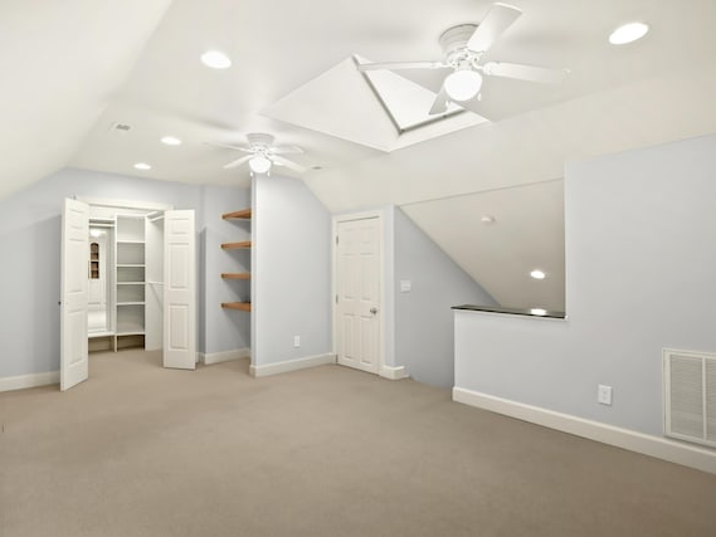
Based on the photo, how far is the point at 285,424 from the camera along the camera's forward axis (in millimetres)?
3472

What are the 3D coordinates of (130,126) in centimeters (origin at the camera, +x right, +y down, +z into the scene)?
(-200, -125, 359)

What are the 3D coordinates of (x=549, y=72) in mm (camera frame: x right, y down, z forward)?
(947, -972, 2013)

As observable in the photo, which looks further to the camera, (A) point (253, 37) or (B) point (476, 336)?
(B) point (476, 336)

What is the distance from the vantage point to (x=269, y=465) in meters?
2.73

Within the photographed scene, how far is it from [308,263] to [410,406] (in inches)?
97.8

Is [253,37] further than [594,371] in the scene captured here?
No

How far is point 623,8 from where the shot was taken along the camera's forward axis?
191 centimetres

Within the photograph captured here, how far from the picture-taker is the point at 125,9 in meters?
1.85

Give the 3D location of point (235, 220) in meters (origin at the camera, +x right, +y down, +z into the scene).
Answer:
(-1.86, -0.73, 6.24)

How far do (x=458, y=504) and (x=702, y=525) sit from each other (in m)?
1.21

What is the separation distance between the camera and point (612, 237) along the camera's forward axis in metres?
3.03

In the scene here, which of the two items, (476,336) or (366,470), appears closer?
(366,470)

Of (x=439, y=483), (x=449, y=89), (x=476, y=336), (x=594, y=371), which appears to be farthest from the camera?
(x=476, y=336)

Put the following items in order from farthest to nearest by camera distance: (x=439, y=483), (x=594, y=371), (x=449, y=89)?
(x=594, y=371) > (x=439, y=483) > (x=449, y=89)

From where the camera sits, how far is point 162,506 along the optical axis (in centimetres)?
226

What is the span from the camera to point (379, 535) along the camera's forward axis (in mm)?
2009

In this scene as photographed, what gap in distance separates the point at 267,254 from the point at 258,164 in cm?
162

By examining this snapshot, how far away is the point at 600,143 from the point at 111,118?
389 cm

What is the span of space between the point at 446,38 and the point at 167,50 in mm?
1591

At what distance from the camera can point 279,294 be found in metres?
5.30

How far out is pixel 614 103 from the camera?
2742mm

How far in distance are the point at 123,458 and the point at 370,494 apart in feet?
5.76
